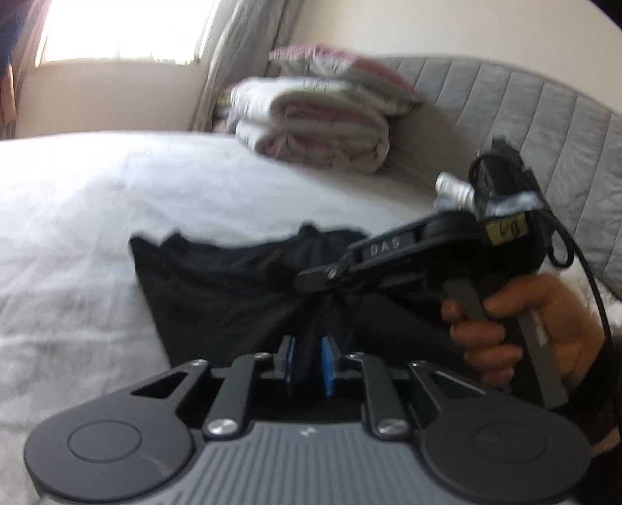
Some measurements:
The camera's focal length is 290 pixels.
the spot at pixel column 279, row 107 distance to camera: 0.762 meters
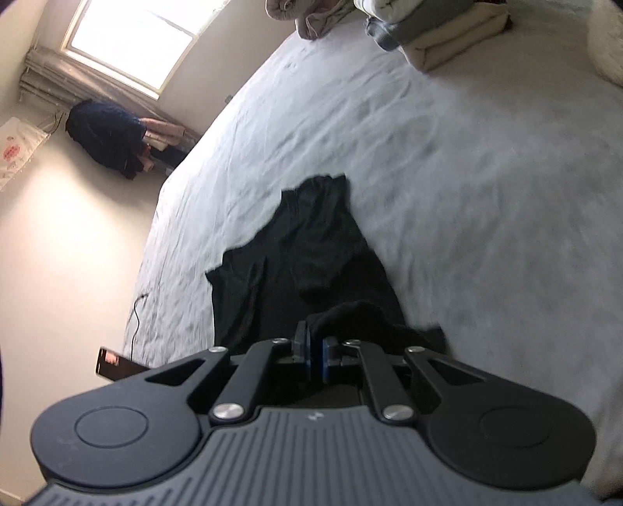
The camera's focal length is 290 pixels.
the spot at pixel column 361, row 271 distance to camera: 0.277 meters
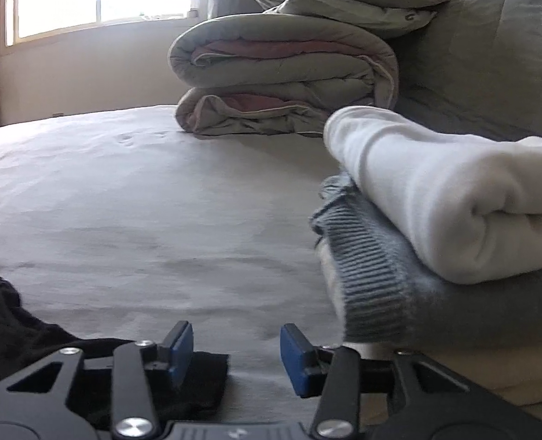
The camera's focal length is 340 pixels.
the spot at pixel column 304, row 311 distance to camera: 0.220 meters
